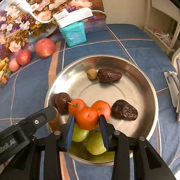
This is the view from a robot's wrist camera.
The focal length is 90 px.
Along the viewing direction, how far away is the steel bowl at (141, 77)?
16.0 cm
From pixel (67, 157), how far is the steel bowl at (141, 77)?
23.6 cm
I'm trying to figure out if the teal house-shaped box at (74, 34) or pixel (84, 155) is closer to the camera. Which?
pixel (84, 155)
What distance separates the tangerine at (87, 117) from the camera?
11.3 cm
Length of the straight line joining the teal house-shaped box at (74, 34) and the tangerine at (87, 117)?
25.9 cm
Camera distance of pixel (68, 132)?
8.0 cm
